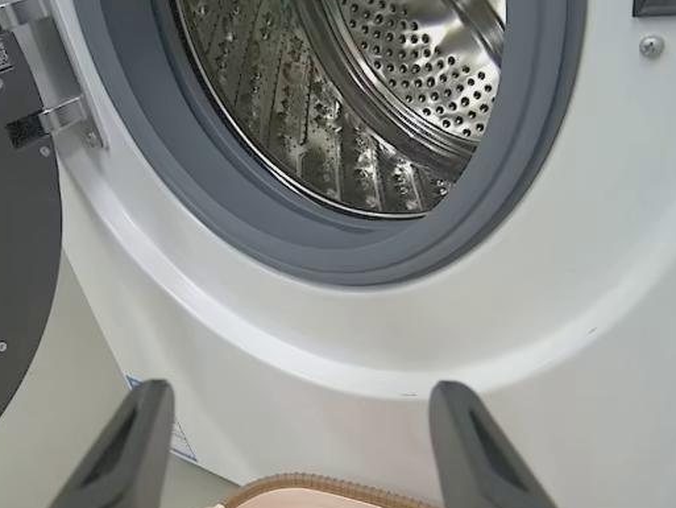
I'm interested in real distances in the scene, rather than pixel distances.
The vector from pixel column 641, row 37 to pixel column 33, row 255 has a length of 17.4in.
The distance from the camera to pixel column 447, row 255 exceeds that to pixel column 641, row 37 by 4.3in.
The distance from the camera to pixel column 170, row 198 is 20.1in.
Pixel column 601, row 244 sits 12.8in from the camera.
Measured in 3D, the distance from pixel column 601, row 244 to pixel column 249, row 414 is 14.0in.
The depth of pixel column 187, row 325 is 21.8in.
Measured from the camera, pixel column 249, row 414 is 22.6in away.
